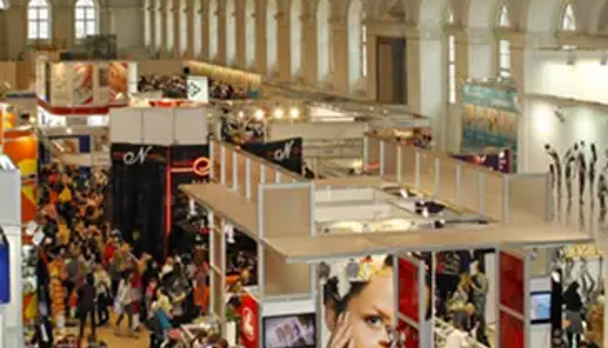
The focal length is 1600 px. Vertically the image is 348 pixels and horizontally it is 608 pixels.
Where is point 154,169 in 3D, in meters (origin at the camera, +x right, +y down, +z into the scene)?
(-2.20, -0.07, 23.34)

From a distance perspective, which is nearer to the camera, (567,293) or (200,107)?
(567,293)

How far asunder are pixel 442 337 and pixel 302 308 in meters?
1.40

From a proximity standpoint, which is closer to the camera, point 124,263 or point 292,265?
point 292,265

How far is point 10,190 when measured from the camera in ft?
50.1

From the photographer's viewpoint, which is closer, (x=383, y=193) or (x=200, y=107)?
(x=383, y=193)

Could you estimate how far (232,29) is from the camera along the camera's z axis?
4912 cm

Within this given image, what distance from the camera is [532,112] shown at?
63.3 ft

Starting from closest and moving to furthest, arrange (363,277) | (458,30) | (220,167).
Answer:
(363,277) → (220,167) → (458,30)

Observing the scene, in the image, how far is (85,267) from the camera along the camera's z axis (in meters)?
20.8

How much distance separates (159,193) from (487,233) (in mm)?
9599

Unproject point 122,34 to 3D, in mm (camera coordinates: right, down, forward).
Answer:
(-7193, -5540, 63266)

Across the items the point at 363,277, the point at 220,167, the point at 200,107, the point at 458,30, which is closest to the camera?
the point at 363,277

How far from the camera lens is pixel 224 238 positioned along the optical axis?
17545 mm

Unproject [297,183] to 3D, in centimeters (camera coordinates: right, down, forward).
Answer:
(-6, 10, 1533)

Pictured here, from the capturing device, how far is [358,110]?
29123mm

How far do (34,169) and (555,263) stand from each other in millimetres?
7605

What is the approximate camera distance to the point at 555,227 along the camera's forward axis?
14776 millimetres

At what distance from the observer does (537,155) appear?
19.3 m

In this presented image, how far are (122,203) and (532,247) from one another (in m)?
10.3

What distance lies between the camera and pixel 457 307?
17.4 meters

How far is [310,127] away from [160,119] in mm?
3376

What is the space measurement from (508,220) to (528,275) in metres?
1.45
